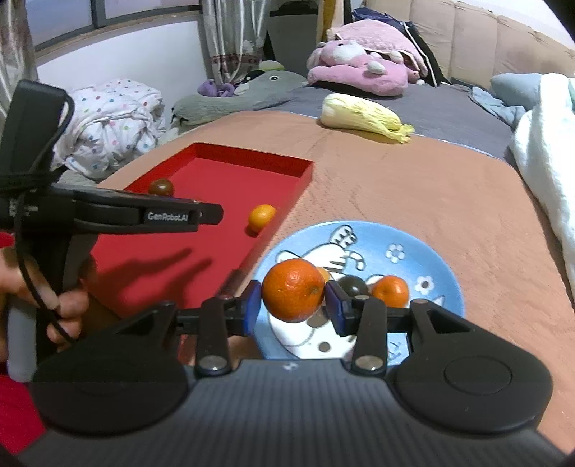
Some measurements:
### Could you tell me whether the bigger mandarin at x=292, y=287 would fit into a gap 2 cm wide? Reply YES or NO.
NO.

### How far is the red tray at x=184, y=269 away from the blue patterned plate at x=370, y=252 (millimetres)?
approx 210 mm

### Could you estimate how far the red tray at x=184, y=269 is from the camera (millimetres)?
Roughly 279 mm from the viewpoint.

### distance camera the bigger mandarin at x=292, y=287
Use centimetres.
The camera is 13.3 cm from the bigger mandarin at x=292, y=287.

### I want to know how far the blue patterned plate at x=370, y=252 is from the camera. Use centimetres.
It's roughly 29.4 cm from the lens.

